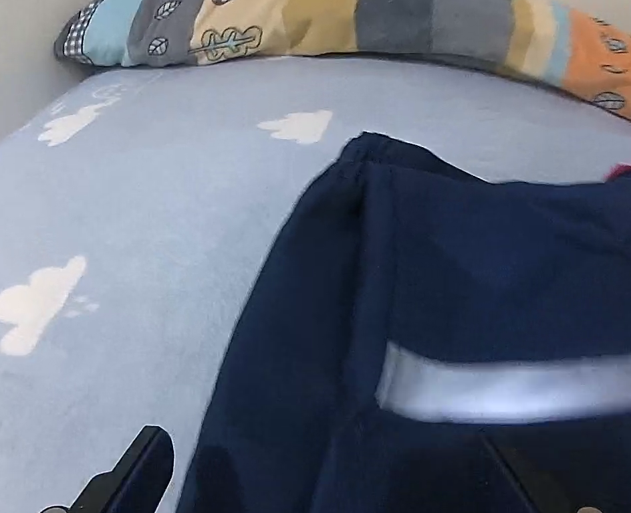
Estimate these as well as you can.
**The light blue sheet near (24,406): less than 390mm from camera?**
Yes.

**What depth would a depth sensor at the camera report for the long patchwork pillow near (392,18)?**
It's about 521mm away.

**Need depth of point (138,47) from the camera.**
Maybe 621mm.

